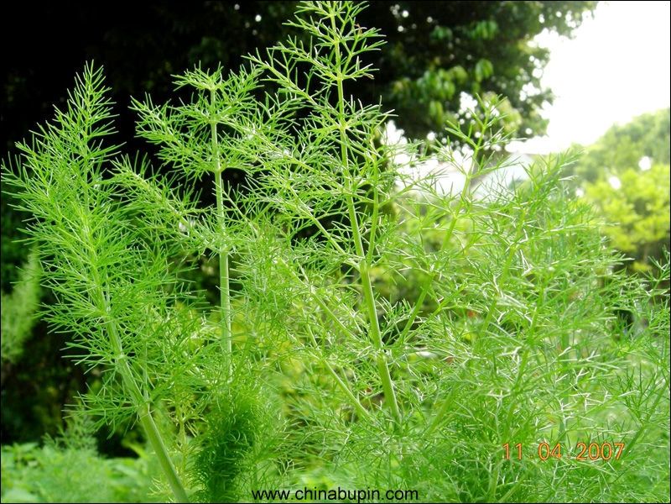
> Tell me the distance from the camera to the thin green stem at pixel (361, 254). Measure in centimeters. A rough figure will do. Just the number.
69
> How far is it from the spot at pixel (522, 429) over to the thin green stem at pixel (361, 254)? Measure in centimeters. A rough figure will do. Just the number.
14
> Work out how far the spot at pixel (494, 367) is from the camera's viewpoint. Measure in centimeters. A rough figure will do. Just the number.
63
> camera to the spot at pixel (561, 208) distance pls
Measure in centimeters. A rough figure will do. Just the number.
67
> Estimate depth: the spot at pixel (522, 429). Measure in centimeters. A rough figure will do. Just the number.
65
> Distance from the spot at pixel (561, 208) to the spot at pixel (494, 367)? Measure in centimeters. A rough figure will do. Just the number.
11
